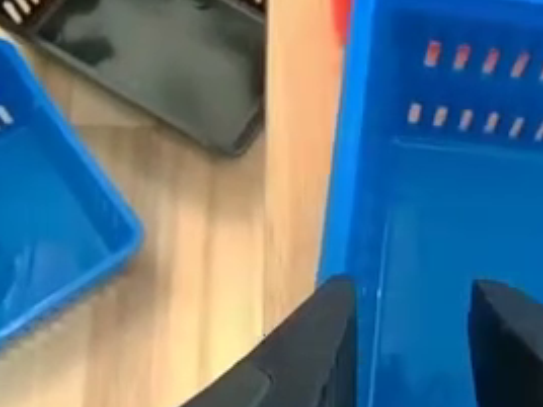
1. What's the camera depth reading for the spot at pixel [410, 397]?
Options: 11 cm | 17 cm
17 cm
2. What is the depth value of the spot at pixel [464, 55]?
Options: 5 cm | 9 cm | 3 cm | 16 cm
16 cm
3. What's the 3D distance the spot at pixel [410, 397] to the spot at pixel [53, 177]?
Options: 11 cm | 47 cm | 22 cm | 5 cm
22 cm
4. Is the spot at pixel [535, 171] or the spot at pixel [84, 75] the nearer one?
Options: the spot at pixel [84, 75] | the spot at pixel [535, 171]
the spot at pixel [535, 171]
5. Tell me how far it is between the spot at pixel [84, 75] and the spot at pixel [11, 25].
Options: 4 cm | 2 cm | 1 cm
4 cm
